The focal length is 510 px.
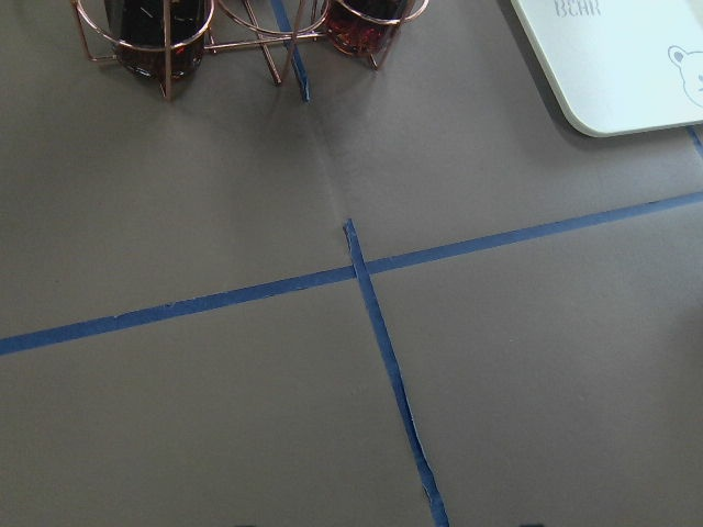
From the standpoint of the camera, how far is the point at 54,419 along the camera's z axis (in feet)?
0.953

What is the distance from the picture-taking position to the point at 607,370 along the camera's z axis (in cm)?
40.3

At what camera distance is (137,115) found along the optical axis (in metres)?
0.366

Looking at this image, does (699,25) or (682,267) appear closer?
(682,267)

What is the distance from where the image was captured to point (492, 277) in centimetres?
40.3

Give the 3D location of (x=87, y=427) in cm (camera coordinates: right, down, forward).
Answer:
(-15.2, 9.3, 29.4)

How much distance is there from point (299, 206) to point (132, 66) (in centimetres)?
15.1

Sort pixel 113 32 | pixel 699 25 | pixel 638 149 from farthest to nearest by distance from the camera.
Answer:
pixel 699 25, pixel 638 149, pixel 113 32

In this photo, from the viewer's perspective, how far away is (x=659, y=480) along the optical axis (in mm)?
383

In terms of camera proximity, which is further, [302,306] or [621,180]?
[621,180]

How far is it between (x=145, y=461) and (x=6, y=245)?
15.8 cm

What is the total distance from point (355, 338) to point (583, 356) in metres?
0.187

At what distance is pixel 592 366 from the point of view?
40.0cm

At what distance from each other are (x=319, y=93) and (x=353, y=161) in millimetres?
66

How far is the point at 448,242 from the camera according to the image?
0.402 meters

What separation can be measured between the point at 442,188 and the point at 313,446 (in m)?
0.224

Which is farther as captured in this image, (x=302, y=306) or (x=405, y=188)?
(x=405, y=188)

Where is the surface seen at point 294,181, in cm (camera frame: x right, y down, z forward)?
(-4.3, -6.4, 38.3)

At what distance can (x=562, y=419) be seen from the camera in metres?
0.378

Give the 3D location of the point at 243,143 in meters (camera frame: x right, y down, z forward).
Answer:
(-0.081, -0.092, 0.382)

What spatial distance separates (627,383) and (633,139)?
0.802ft

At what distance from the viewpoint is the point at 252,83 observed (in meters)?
0.401

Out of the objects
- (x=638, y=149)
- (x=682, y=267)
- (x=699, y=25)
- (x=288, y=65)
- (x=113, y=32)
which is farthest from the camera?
(x=699, y=25)
